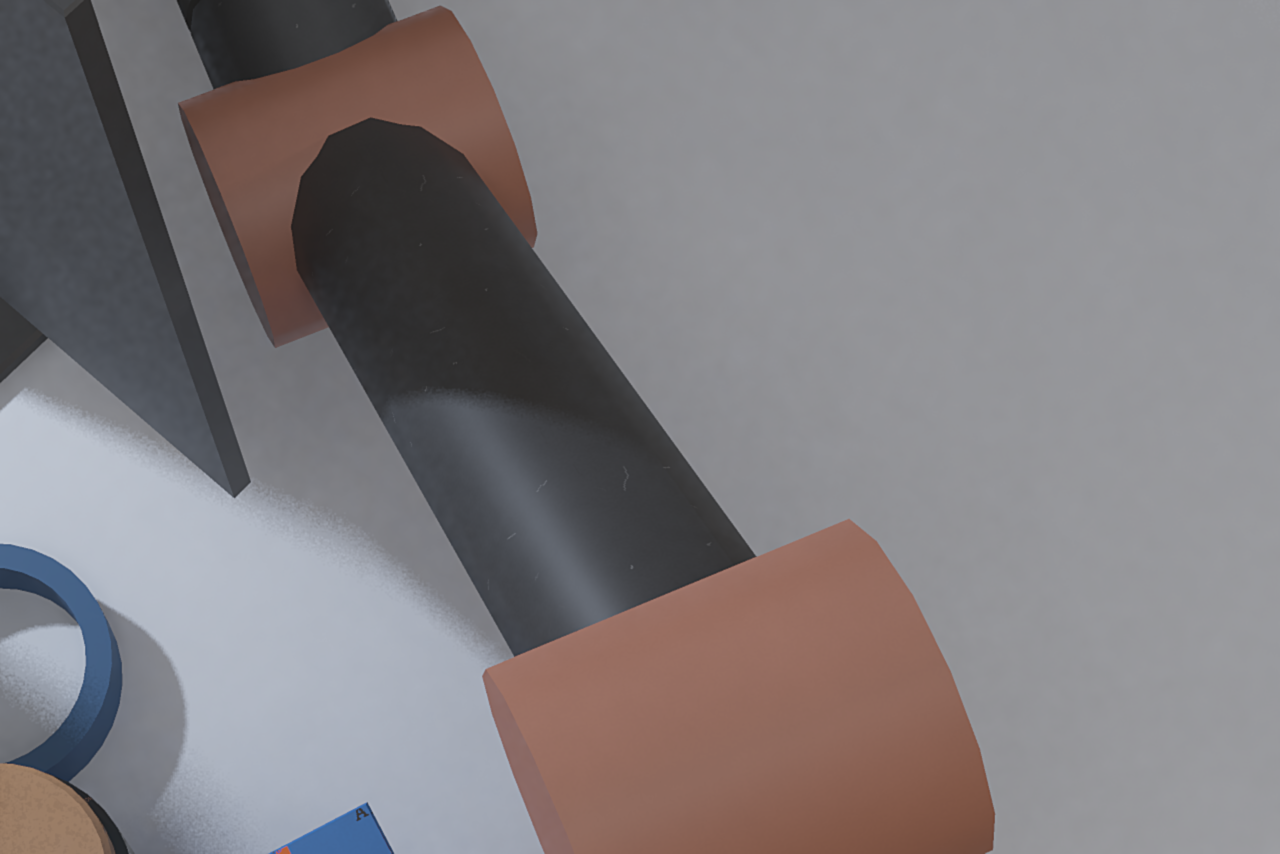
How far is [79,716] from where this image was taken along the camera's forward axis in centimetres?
100.6

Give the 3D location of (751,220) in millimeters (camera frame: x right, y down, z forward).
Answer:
(44, -82, 1111)

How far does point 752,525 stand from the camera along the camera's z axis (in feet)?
3.483

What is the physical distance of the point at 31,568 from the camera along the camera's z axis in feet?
3.371

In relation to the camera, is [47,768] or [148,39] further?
[148,39]

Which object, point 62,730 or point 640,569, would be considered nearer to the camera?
point 640,569

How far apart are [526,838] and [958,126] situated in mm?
338

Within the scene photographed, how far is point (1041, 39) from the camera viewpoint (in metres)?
1.143

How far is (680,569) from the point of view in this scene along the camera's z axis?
2.140 ft

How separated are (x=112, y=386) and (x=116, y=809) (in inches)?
6.68

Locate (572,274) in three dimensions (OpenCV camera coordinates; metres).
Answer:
(-0.026, -0.060, 1.101)

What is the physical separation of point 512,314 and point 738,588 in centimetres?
15.8

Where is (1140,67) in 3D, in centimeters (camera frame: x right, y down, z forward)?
(20.3, -14.6, 113.9)

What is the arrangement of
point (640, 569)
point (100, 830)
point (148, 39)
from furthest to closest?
1. point (148, 39)
2. point (100, 830)
3. point (640, 569)

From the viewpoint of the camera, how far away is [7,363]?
107.6cm

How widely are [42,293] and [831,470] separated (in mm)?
317

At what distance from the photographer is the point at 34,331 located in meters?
1.079

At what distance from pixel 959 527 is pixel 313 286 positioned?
12.51 inches

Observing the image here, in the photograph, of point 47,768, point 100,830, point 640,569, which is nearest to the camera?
point 640,569

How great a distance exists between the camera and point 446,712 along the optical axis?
3.388ft

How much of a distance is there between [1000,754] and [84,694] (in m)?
0.333

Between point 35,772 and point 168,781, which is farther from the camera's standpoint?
point 168,781

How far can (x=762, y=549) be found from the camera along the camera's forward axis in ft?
3.471
